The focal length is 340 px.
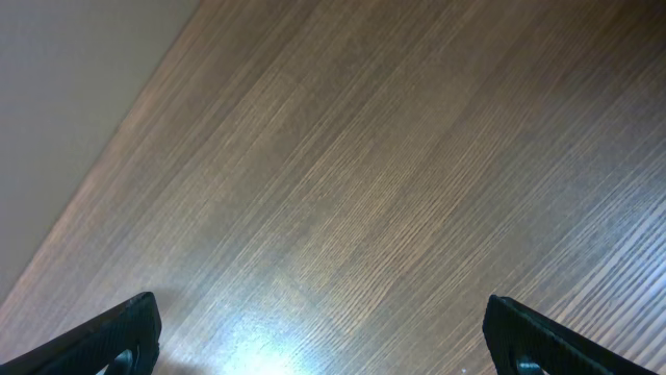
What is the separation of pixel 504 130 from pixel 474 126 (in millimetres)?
27

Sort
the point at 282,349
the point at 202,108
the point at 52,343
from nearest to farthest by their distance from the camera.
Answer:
the point at 52,343
the point at 282,349
the point at 202,108

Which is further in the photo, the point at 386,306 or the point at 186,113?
the point at 186,113

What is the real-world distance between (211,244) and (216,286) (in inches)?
1.88

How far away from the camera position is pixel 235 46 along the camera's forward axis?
1.313ft

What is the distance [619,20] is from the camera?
0.295m

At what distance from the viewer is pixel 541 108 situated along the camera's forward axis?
0.305m

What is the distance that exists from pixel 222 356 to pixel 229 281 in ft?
0.265

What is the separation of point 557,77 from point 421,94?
0.119 m

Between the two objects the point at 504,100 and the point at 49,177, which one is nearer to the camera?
the point at 504,100

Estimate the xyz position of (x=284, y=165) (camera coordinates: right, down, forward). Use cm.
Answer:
(-4.9, -2.3, 36.8)

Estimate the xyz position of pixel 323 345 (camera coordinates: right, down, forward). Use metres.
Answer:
(-0.007, 0.159, 0.337)

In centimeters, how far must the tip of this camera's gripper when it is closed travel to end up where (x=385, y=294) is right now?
24.7

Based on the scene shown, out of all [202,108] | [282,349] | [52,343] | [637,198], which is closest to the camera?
[52,343]

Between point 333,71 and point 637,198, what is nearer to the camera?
point 637,198

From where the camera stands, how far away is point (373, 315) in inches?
12.87

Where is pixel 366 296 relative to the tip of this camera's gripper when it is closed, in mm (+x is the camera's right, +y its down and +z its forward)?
(36, 73, 235)

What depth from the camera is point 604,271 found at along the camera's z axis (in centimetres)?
28.0

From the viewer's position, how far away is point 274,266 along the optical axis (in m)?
0.359

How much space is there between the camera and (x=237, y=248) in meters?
0.373

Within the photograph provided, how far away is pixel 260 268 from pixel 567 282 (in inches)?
11.37

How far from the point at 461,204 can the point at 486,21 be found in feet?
0.590

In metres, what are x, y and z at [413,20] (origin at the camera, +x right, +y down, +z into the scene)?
(0.086, -0.170, 0.344)

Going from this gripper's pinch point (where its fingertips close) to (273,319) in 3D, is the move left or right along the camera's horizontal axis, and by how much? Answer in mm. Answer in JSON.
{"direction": "left", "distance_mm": 59}

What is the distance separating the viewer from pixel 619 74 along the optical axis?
0.954 ft

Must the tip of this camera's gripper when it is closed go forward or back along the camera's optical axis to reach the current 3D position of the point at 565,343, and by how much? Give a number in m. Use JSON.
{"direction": "back", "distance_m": 0.029}

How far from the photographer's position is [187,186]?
39.8cm
